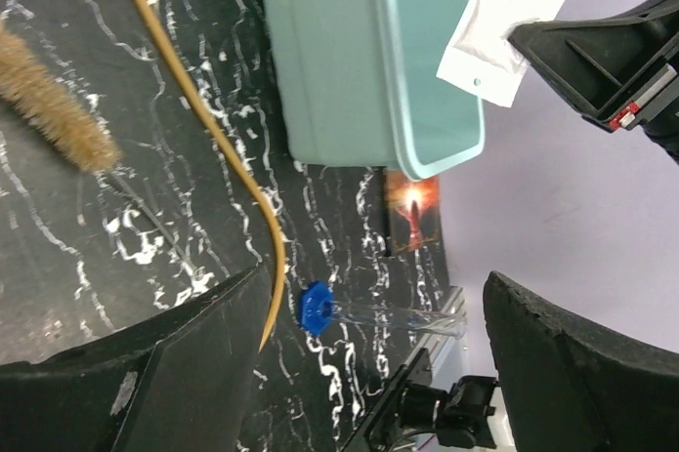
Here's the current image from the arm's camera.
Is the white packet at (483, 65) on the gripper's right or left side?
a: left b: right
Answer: b
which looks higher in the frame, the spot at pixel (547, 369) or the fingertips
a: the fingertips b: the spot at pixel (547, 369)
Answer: a
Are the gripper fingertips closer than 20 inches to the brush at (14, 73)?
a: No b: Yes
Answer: b
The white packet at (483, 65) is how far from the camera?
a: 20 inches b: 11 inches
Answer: b
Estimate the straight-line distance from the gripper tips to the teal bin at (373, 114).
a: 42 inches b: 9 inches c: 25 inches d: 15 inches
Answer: b
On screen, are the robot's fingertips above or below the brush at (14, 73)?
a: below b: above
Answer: a
